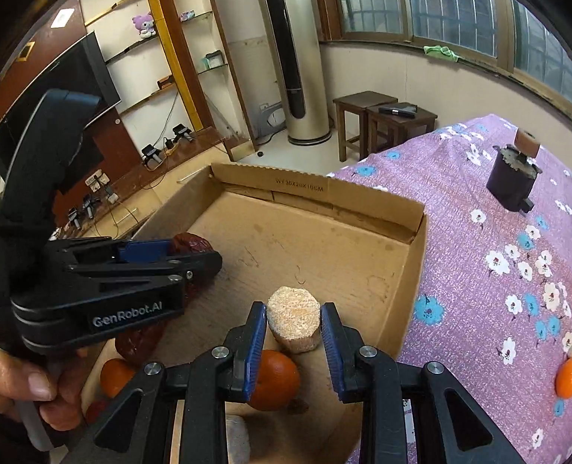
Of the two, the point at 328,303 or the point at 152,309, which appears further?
the point at 328,303

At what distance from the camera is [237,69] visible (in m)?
1.479

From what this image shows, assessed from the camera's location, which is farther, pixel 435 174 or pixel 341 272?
pixel 435 174

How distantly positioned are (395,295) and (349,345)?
0.235 feet

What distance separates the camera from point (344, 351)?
0.077 metres

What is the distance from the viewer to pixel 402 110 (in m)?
0.994

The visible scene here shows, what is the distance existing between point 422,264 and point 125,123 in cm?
197.7

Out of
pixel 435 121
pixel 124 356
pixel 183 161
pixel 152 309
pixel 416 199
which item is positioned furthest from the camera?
pixel 183 161

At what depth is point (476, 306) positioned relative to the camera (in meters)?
0.122

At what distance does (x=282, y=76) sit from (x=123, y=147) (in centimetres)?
133.3

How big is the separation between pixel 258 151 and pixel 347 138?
29.64 inches

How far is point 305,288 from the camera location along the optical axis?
0.151 m

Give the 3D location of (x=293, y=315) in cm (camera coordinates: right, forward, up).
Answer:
(0.4, 11.6, -4.4)

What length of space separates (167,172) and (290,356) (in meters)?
1.550

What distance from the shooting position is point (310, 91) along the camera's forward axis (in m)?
1.504

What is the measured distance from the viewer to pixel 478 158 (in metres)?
0.230

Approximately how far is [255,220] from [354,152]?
63.59 inches

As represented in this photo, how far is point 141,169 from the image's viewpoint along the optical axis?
1486 mm

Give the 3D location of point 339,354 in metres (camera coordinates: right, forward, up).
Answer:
(0.020, 0.076, -0.046)

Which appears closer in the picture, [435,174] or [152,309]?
[152,309]

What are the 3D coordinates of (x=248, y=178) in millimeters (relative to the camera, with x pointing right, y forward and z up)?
(-34, 202, 48)

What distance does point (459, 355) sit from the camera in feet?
0.342

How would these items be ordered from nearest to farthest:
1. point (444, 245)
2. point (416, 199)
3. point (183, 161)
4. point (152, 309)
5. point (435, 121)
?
point (152, 309)
point (444, 245)
point (416, 199)
point (435, 121)
point (183, 161)
